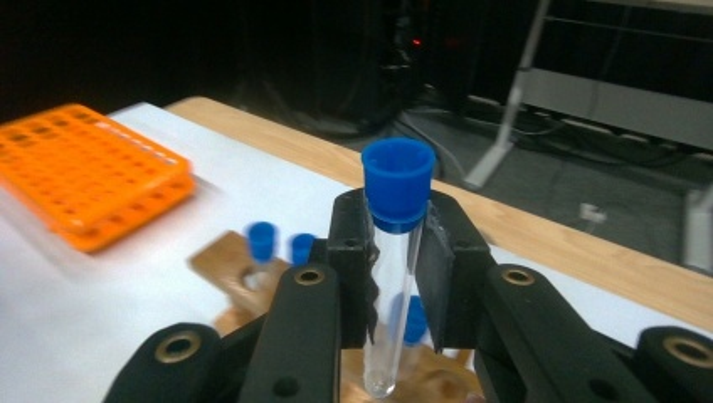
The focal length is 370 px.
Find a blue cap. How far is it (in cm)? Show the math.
Location: (397, 158)
Opposite edges: (398, 138), (398, 232)
Size in pixels = 232 - 138 = 94 px
True size ≈ 1.9 cm
Distance from the camera = focal length * true size / size in pixels = 370 * 1.9 / 94 = 7.5 cm
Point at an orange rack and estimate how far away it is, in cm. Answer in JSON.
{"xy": [93, 177], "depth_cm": 35.5}
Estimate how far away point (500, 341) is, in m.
0.067
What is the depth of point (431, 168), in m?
0.068
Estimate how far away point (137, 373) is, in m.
0.050
